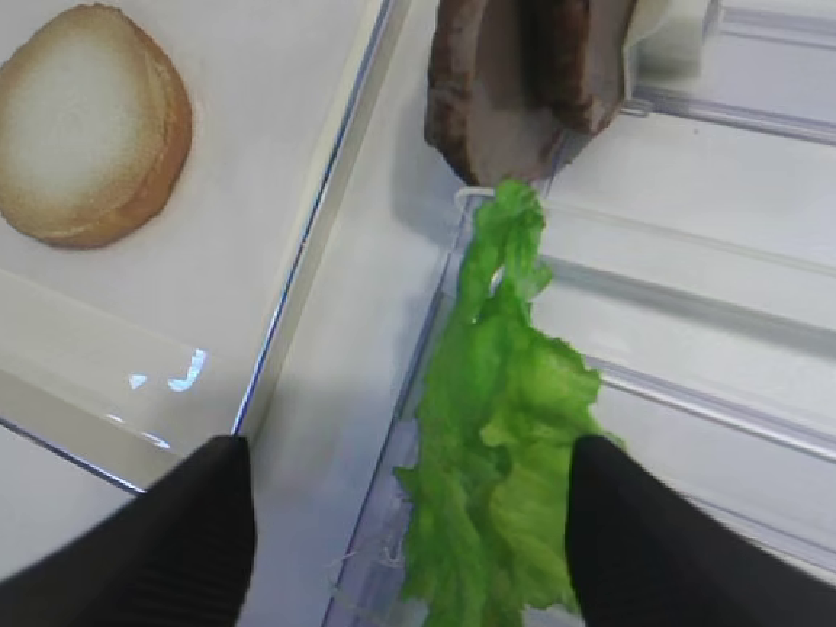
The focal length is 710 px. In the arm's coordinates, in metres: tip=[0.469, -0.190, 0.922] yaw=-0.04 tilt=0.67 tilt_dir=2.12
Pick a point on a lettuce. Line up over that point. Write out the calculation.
Lettuce: pixel (508, 437)
Where the gripper would land: (484, 505)
Gap right in the image: about 0.008 m
Gap up in the image: about 0.014 m
Image right, in the arm's axes = (cos(yaw), sin(yaw)) = (cos(-0.04), sin(-0.04)) = (0.999, -0.040)
Image up, in the arm's axes = (-sin(yaw), cos(yaw)) = (0.040, 0.999)
Move = gap right * image right + gap up * image up = 0.008 * (0.999, -0.040) + 0.014 * (0.040, 0.999) = (0.009, 0.014) m
Target = tip + move = (0.469, -0.190) + (0.009, 0.014) = (0.478, -0.176) m
Length of the move = sqrt(0.009^2 + 0.014^2) = 0.017 m
Lined up before the move (within 0.02 m)? 0.017 < 0.02, so yes
